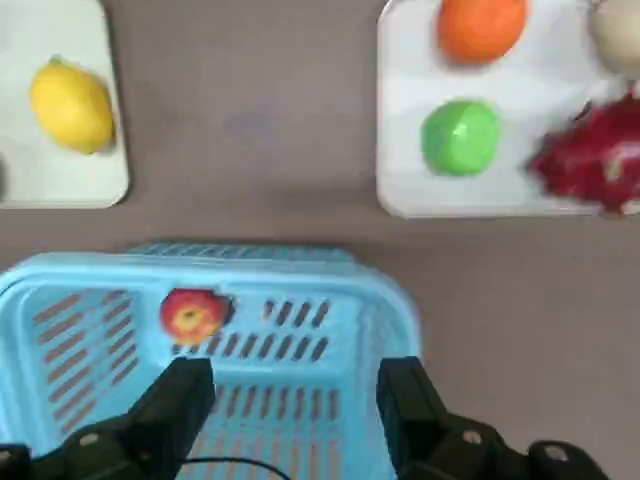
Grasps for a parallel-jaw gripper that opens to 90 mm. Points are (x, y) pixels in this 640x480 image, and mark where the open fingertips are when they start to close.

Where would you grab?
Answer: [[454, 186], [463, 89]]

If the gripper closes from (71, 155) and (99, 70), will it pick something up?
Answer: Yes

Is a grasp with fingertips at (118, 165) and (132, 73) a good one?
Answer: No

